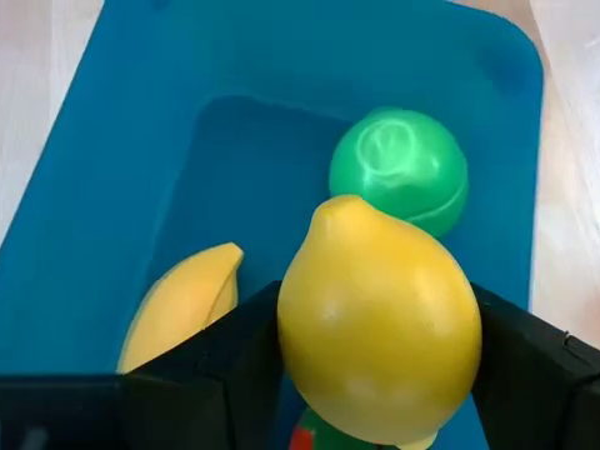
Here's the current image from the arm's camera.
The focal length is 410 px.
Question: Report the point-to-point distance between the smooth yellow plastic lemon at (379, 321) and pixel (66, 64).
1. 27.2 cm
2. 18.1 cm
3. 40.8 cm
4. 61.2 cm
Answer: 2

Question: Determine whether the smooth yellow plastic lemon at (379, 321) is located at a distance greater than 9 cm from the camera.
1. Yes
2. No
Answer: 2

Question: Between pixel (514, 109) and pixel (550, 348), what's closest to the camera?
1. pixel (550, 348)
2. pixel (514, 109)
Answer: 1

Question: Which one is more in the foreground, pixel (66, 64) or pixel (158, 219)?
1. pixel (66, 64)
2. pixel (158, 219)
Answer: 2

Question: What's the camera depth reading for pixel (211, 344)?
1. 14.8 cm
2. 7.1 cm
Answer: 2

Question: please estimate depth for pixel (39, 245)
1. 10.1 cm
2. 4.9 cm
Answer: 1

